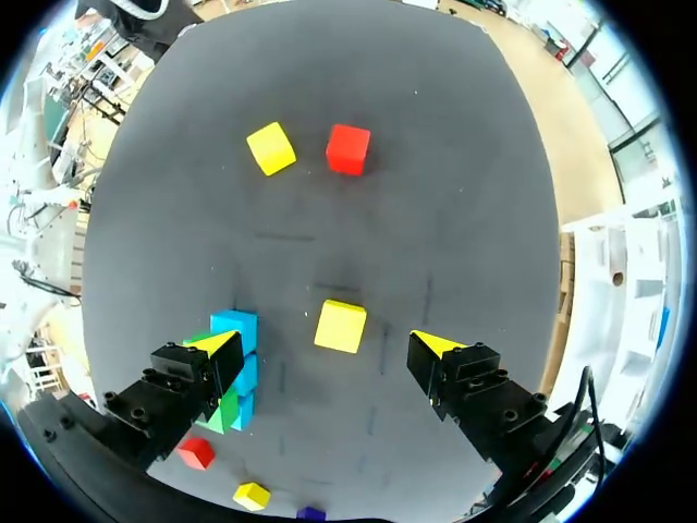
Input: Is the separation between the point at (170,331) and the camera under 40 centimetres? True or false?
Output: True.
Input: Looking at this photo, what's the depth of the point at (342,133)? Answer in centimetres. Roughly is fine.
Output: Depth: 17 centimetres.
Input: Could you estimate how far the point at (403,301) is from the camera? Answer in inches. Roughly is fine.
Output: 7 inches, roughly.
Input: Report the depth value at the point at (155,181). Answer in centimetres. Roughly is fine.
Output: Close to 21 centimetres.
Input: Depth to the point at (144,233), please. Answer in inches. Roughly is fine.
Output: About 8 inches from the camera.
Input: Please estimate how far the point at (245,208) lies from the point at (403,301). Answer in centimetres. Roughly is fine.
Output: Straight line: 16 centimetres.
